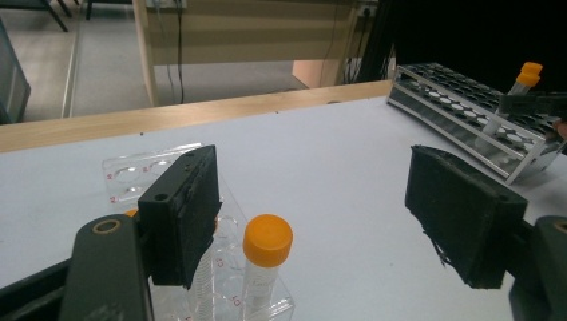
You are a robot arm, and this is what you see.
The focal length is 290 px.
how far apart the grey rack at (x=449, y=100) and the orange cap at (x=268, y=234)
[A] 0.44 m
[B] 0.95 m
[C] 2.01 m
[A] 0.44 m
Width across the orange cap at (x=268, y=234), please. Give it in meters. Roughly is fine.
0.02 m
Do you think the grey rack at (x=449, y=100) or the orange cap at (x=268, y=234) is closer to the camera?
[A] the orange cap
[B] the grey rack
[A] the orange cap
